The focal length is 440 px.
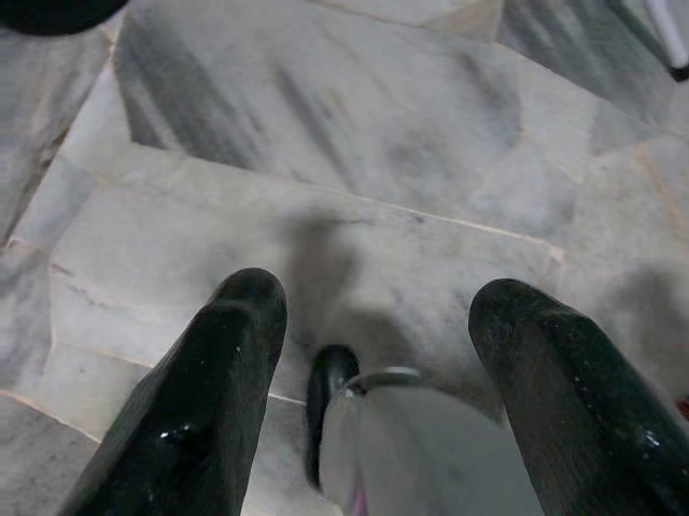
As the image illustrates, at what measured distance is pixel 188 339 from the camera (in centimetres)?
6.8

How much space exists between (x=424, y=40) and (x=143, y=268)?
57.2cm

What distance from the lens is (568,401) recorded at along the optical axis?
0.206 ft

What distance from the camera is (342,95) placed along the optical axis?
694 millimetres

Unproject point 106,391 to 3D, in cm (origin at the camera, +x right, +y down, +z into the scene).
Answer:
(-33.8, 18.5, 60.9)

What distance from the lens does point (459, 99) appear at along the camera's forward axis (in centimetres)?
70.4

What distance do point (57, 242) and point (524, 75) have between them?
0.774 meters

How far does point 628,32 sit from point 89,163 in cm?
90.8

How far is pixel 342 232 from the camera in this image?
25.92 inches

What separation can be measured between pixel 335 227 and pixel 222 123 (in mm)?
241

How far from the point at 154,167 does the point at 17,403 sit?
38.5 centimetres

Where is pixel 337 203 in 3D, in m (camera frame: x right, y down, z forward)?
(-0.016, -0.085, 0.665)

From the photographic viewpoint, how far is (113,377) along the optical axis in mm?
613

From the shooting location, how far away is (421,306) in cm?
64.7

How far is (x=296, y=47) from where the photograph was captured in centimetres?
70.5

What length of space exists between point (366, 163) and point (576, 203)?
34.0 centimetres

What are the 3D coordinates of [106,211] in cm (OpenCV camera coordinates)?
(-35.9, -7.2, 64.7)

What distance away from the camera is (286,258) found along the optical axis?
0.648 metres
